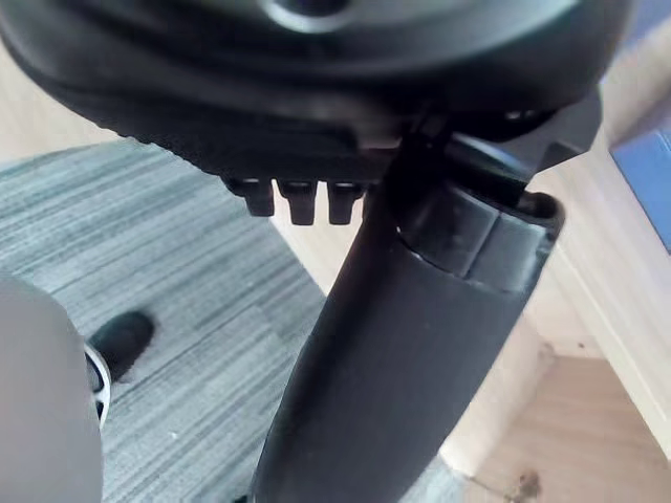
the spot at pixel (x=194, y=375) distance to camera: 520 mm
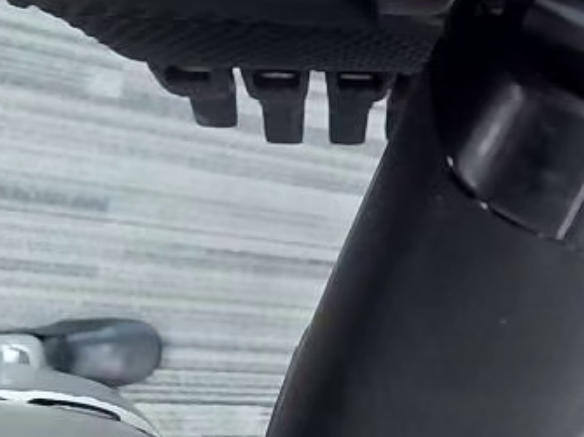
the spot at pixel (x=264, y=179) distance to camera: 630 mm
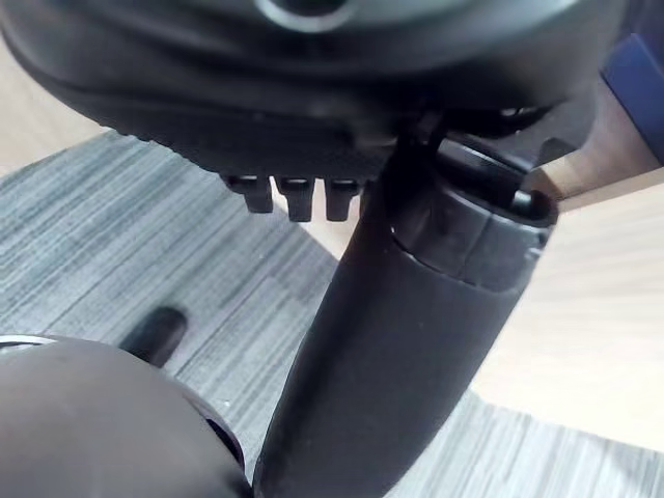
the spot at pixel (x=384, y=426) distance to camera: 61 mm
